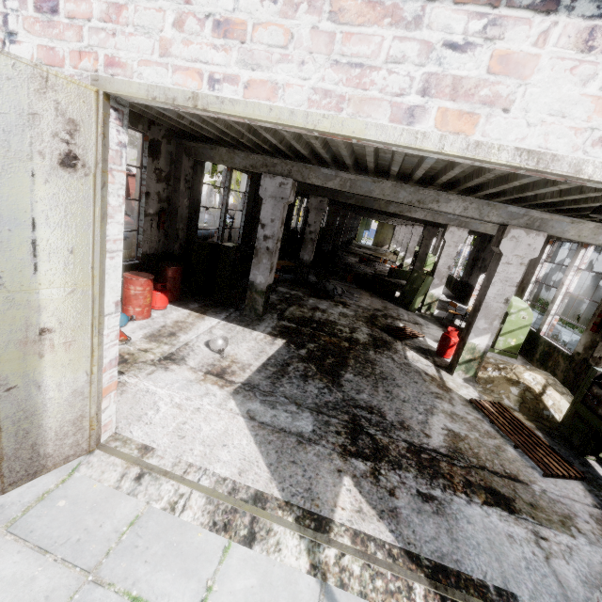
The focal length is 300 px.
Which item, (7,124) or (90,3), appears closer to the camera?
(7,124)

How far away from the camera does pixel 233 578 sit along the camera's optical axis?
2838mm

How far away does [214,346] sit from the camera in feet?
20.8

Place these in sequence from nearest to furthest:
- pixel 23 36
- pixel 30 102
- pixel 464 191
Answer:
1. pixel 30 102
2. pixel 23 36
3. pixel 464 191

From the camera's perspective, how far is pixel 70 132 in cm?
247

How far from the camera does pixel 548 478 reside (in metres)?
4.97

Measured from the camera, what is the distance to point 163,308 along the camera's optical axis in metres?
7.93

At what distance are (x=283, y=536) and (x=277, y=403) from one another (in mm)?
2183

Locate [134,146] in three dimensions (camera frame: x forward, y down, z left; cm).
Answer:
(1551, -797, 860)

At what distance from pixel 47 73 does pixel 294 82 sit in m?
1.85

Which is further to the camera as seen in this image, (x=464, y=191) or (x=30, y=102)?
(x=464, y=191)

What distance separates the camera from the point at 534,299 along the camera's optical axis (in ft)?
85.1

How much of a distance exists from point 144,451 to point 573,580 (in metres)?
5.26

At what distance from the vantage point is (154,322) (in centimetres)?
720

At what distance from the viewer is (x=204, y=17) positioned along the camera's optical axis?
2.27m

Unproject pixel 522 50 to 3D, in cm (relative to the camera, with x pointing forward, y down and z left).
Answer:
(188, -157, -139)

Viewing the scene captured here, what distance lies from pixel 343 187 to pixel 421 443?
589 centimetres

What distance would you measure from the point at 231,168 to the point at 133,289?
6.71 metres

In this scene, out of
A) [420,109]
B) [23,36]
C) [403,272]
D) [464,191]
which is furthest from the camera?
[403,272]

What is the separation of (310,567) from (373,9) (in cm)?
478

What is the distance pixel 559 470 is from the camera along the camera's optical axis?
5.09m

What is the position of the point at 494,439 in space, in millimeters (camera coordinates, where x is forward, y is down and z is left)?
(5664, 2611, -3637)
